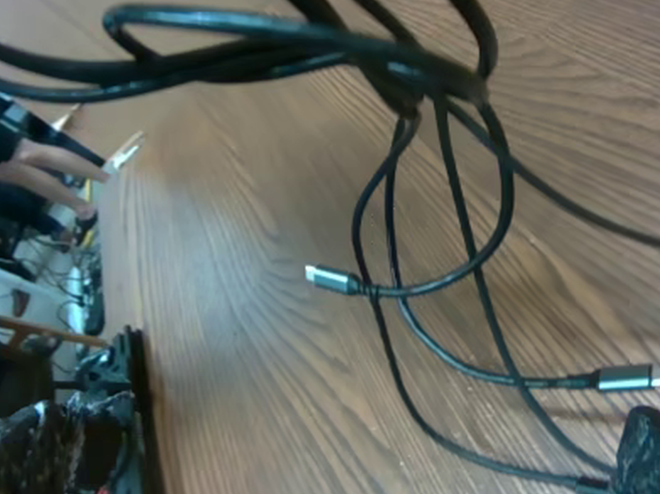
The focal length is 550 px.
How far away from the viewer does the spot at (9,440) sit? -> 7.9 cm.
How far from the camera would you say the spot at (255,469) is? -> 42.5 cm.
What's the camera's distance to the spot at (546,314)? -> 33.3 cm.
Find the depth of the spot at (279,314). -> 49.2 cm.
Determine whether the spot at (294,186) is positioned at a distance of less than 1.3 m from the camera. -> Yes.
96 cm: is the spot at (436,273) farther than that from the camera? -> No.
